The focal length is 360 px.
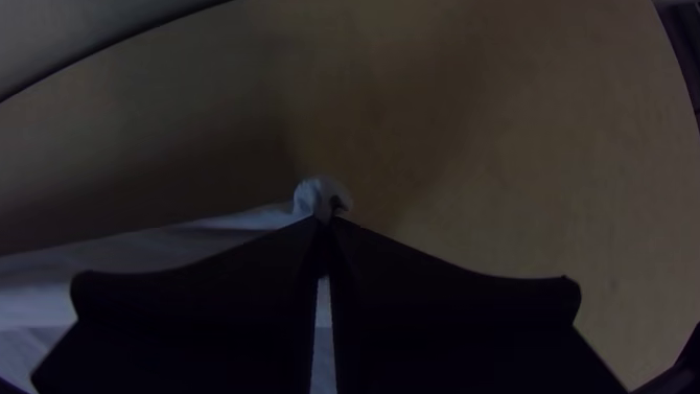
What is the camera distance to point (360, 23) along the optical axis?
0.188 metres

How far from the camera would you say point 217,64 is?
0.612ft

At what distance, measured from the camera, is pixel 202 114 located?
186mm

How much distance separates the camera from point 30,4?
130 mm

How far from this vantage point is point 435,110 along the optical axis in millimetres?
188

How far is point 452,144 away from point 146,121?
0.177 metres

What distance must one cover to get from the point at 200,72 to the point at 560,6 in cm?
24.1

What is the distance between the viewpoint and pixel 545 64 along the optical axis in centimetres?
18.9

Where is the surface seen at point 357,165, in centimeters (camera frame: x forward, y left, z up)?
(18.7, -0.4, 1.6)

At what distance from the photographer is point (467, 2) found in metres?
0.189

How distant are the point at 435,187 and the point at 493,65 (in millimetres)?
81

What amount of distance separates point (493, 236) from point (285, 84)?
0.143 metres

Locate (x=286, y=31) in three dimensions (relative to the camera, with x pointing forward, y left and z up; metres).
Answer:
(0.187, 0.036, 0.094)

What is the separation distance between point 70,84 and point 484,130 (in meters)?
0.272

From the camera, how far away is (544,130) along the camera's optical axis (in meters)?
0.189

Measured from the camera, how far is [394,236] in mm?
187

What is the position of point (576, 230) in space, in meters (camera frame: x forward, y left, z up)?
(0.189, -0.138, -0.026)

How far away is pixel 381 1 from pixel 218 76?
0.106 meters
